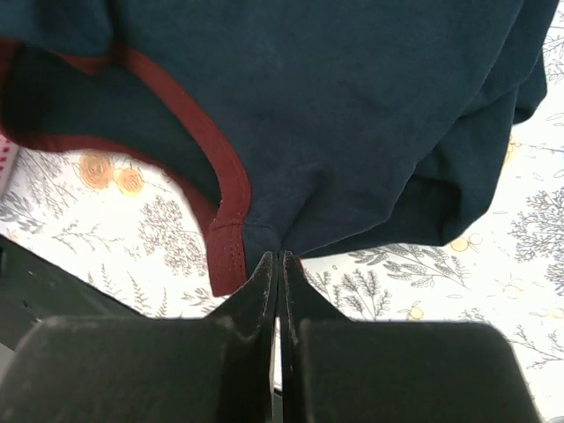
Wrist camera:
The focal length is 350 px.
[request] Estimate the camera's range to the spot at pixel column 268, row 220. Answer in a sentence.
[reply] From the viewpoint of this photo, the spot at pixel column 268, row 220 is 0.195 metres away.
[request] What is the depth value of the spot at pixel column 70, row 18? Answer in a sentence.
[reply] In this image, the depth of the spot at pixel column 70, row 18 is roughly 0.201 metres.
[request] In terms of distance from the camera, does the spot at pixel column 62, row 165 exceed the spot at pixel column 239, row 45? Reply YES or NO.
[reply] YES.
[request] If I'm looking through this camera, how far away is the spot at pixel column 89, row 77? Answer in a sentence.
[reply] The z-distance from the camera to the spot at pixel column 89, row 77 is 0.249 metres.
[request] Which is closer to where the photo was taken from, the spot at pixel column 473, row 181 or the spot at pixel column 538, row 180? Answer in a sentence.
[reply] Between the spot at pixel column 473, row 181 and the spot at pixel column 538, row 180, the one closer to the camera is the spot at pixel column 473, row 181.
